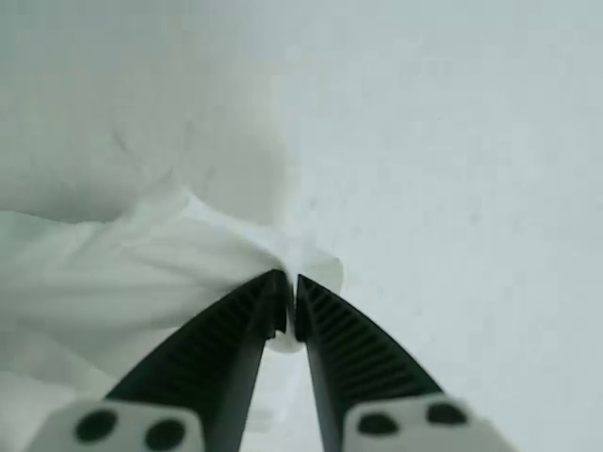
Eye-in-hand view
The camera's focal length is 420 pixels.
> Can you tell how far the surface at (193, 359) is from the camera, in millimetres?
Close to 83 millimetres.
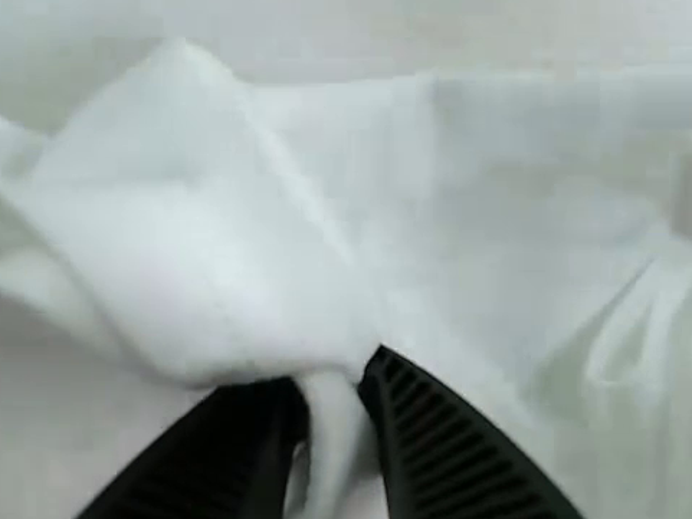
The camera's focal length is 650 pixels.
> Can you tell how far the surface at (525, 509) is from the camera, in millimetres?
Close to 81 millimetres.
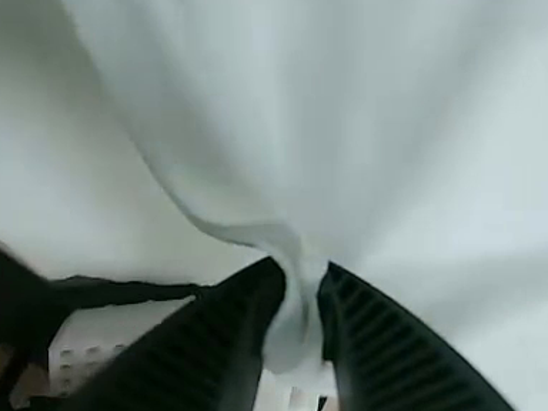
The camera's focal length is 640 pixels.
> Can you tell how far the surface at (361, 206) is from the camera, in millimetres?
Close to 181 millimetres.
